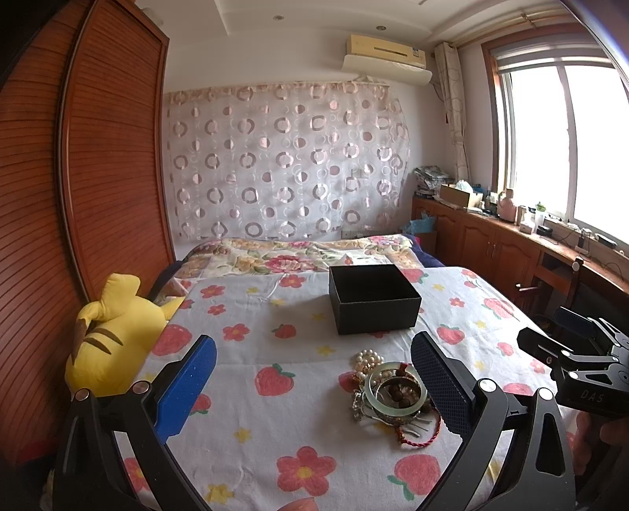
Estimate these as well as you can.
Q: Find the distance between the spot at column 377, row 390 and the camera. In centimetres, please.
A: 23.2 cm
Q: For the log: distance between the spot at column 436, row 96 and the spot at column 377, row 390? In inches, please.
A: 109.2 in
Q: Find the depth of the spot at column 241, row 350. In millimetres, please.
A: 316 mm
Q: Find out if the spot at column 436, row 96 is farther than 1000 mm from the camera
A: yes
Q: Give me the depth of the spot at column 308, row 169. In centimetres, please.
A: 201.5 cm
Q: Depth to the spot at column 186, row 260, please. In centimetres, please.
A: 123.8 cm
